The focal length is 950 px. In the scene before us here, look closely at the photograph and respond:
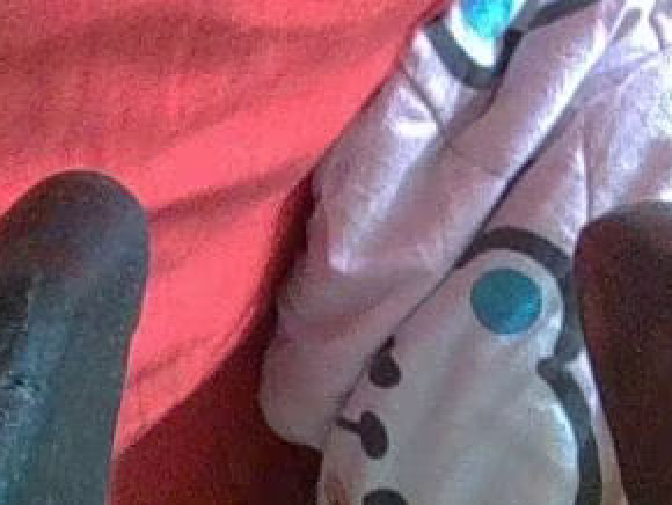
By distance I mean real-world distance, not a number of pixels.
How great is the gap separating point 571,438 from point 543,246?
0.246 ft

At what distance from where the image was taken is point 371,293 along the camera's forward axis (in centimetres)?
38.7

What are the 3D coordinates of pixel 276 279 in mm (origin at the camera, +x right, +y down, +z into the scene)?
(-26, 11, 404)

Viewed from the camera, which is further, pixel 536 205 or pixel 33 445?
pixel 536 205

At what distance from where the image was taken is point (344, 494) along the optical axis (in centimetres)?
43.9

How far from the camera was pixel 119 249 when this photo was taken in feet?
0.30

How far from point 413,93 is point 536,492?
0.16m

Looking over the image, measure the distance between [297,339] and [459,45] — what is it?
0.502 ft

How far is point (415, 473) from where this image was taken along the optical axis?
0.41 m

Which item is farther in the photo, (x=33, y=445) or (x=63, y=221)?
(x=63, y=221)

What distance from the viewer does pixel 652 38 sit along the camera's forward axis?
0.36m

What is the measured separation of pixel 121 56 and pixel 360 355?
0.28 m

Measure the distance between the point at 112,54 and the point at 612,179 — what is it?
0.26m

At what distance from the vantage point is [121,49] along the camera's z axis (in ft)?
0.45

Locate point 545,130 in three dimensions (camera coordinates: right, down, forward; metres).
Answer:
(0.080, -0.047, 0.363)

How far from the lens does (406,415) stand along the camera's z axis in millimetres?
399

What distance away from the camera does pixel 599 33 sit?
35.8cm

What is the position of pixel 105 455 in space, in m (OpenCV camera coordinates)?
(-0.022, 0.019, 0.088)

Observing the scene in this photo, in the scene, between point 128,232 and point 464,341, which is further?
point 464,341

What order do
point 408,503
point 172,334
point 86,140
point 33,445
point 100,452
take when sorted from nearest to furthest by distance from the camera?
point 33,445 < point 100,452 < point 86,140 < point 172,334 < point 408,503

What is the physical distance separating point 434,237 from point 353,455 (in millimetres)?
114

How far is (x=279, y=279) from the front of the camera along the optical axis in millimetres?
408

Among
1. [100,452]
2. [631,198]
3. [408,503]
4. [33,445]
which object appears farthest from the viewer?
[408,503]
